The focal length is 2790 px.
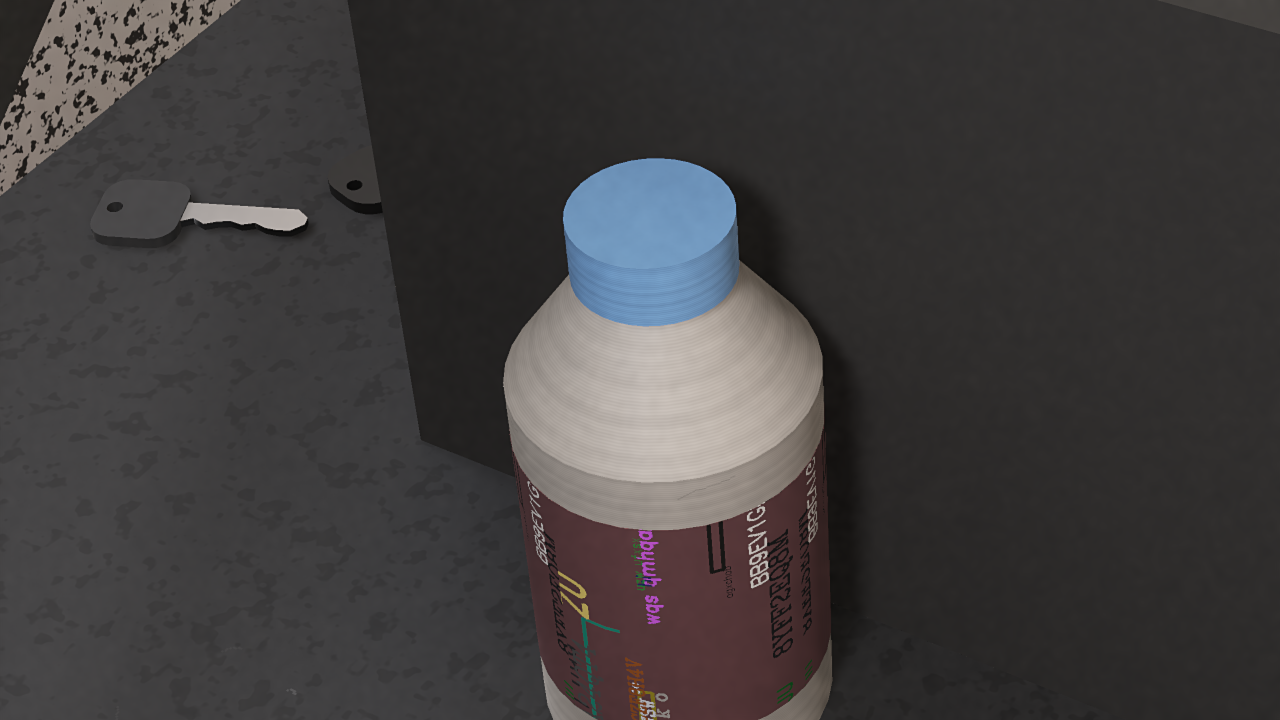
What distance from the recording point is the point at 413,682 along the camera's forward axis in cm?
56.7

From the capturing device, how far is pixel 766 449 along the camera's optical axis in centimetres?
48.9

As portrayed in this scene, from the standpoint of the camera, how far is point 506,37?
521 millimetres

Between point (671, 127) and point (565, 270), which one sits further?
point (565, 270)

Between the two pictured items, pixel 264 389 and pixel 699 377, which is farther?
pixel 264 389

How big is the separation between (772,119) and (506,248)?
0.084m

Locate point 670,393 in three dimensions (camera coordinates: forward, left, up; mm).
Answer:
(483, -5, -6)

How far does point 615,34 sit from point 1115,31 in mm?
101

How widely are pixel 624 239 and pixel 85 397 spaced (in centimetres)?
20.4

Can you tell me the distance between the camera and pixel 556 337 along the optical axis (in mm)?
493

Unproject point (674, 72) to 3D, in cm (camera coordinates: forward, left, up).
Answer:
(50.3, -0.6, 5.2)

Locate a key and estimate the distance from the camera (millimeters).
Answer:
(174, 210), 680 millimeters

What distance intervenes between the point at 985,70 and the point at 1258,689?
0.137 meters

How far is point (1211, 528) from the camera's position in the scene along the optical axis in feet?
1.642

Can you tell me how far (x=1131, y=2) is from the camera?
43.7cm

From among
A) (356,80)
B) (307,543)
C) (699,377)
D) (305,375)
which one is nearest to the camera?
(699,377)

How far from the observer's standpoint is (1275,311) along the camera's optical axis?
461 millimetres

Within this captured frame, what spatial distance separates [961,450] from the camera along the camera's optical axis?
524mm
